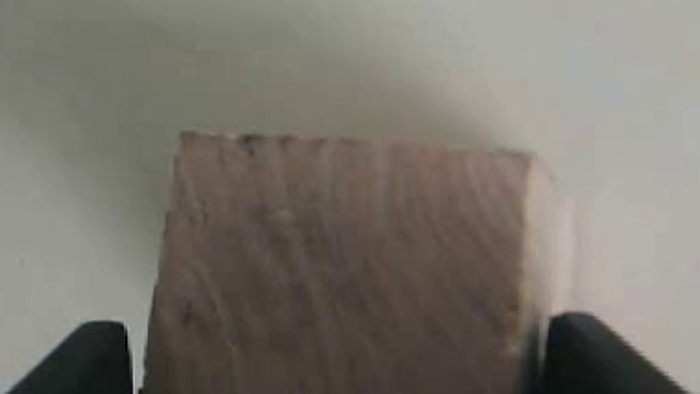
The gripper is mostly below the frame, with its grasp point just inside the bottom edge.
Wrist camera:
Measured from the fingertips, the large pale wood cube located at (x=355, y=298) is 1.6 cm away.
